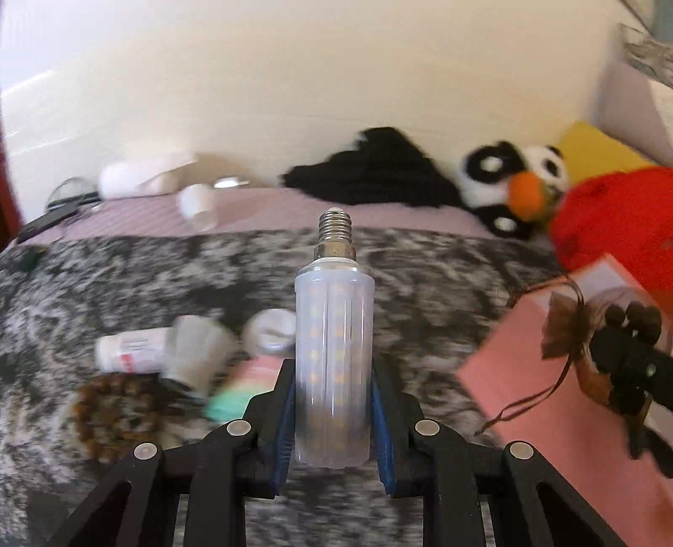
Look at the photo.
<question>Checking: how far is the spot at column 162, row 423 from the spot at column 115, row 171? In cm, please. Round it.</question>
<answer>Just about 50 centimeters.</answer>
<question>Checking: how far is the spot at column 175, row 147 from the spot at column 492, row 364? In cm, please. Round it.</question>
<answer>Just about 66 centimeters.</answer>
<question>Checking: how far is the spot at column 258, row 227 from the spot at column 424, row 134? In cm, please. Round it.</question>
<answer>Just about 42 centimeters.</answer>
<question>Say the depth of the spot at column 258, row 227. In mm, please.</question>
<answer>Its depth is about 433 millimeters.</answer>
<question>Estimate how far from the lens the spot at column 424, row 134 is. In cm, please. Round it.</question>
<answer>I'd say 58 centimeters.</answer>
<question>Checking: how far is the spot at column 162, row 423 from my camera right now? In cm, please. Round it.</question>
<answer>The spot at column 162, row 423 sits about 21 centimeters away.</answer>
